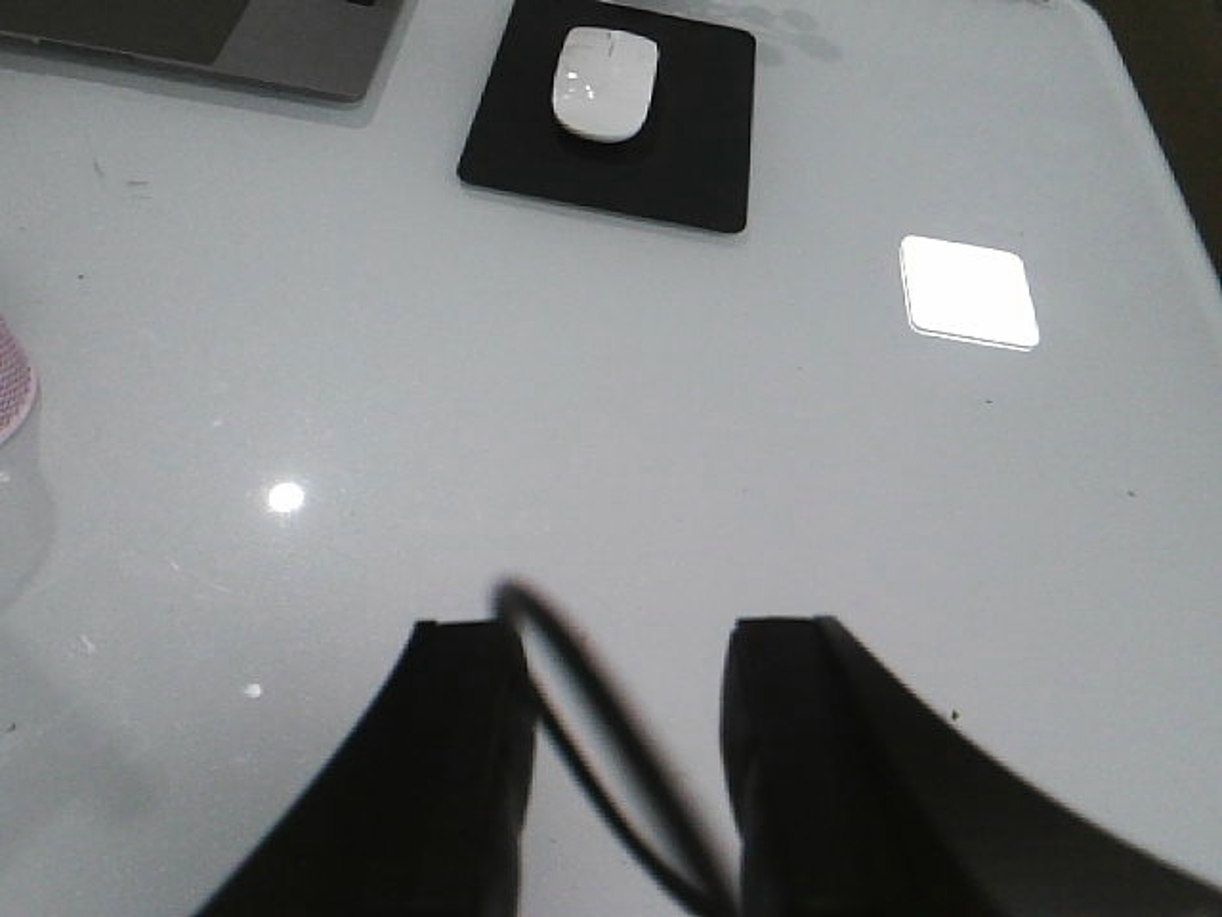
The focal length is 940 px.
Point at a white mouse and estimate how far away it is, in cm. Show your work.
Location: (608, 65)
Endpoints: (554, 77), (652, 92)
Size in the image = sqrt((652 - 554)^2 + (92 - 77)^2) = 99 px
True size ≈ 5.8 cm
Distance from the camera = focal length * true size / size in the image = 940 * 5.8 / 99 = 55.1 cm
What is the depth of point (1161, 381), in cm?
50.6
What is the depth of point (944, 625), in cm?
39.9
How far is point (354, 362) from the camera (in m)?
0.44
